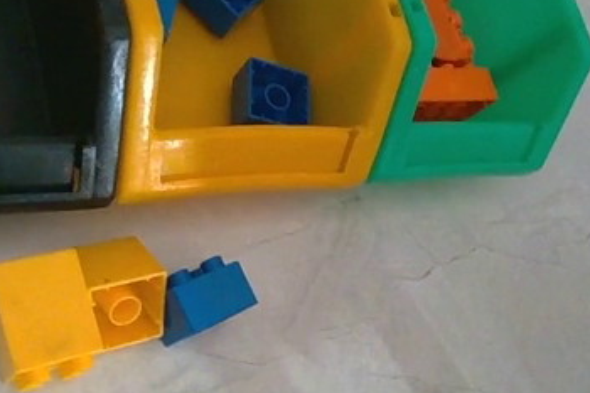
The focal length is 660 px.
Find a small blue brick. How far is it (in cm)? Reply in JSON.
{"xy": [272, 95], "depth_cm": 30.9}
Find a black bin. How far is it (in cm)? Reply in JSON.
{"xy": [41, 21], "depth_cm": 27.2}
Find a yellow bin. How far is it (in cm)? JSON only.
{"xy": [332, 24], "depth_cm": 29.7}
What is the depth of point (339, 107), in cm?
30.0
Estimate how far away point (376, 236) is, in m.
0.34
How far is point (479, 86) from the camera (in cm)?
34.9
